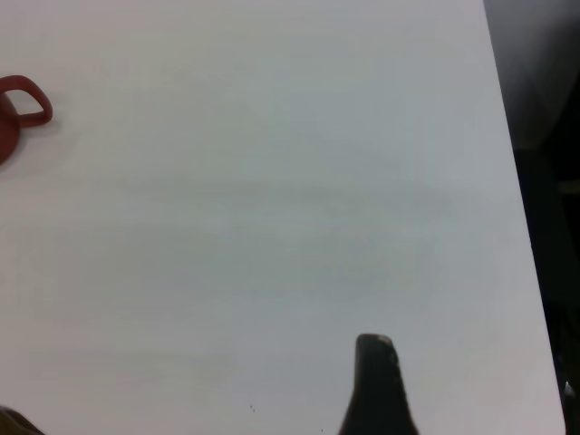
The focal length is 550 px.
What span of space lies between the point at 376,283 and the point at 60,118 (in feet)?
1.195

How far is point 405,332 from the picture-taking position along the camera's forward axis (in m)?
0.473

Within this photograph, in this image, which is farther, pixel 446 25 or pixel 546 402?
pixel 446 25

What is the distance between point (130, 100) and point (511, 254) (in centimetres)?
41.2

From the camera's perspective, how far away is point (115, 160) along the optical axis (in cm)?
55.2

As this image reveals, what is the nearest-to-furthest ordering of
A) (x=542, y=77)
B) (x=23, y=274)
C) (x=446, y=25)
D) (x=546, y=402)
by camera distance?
(x=546, y=402)
(x=23, y=274)
(x=446, y=25)
(x=542, y=77)

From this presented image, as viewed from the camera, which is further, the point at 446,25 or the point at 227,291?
the point at 446,25

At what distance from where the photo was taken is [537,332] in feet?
1.554

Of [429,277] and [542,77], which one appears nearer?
[429,277]

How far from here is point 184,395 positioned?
0.447 metres

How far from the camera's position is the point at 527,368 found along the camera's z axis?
459 mm

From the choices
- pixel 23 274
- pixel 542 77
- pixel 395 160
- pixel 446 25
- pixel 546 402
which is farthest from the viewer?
pixel 542 77

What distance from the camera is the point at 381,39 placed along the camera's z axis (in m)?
0.634

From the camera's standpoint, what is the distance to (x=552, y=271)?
731mm

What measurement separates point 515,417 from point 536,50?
0.774 metres

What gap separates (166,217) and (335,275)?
169mm

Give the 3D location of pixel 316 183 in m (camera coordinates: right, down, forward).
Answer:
(0.031, -0.038, 0.542)

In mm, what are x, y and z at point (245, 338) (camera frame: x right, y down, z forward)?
(-34, 99, 469)

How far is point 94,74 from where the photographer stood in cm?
60.5

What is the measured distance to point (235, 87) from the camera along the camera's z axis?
59.9 cm

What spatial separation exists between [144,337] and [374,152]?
0.284 meters

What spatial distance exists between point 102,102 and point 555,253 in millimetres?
600

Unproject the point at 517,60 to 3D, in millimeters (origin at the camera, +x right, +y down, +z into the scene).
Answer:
(427, -299, 1024)
